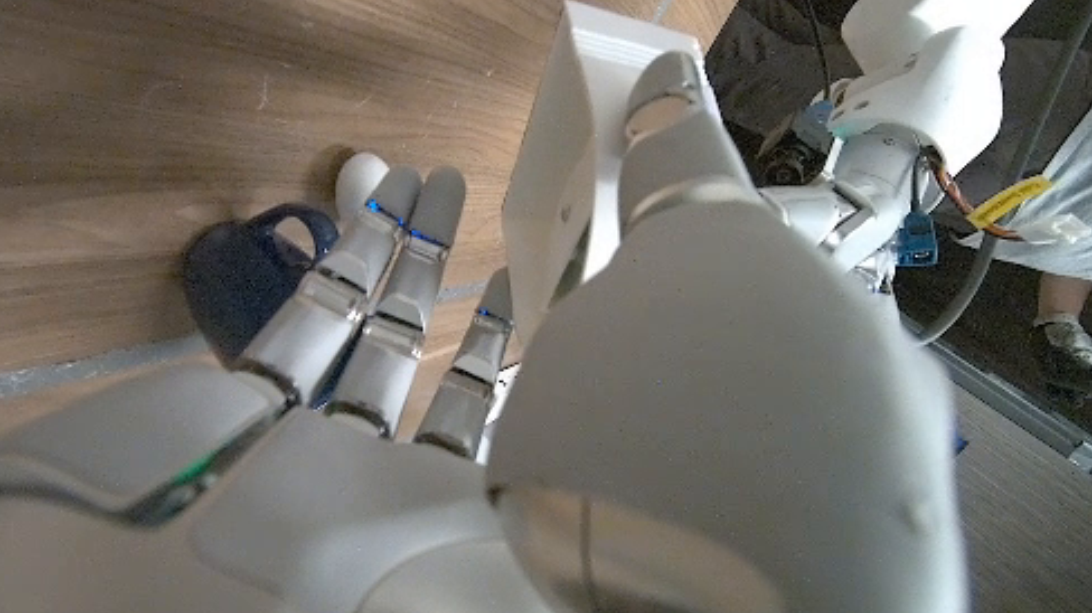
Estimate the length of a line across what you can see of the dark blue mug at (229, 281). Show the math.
Real span ≈ 9.4 cm
Edges: (194, 323), (296, 204)
Span in the image = √((296 - 194)² + (323 - 204)²) = 157 px
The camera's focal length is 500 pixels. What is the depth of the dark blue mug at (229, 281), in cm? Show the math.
Depth = focal length × real span / span in the image = 500 × 9.4 / 157 = 29.9 cm
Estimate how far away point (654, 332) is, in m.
0.064
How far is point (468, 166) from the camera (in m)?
0.480
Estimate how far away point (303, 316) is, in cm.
10.6
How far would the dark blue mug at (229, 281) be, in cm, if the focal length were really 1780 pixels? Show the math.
Depth = focal length × real span / span in the image = 1780 × 9.4 / 157 = 106.6 cm
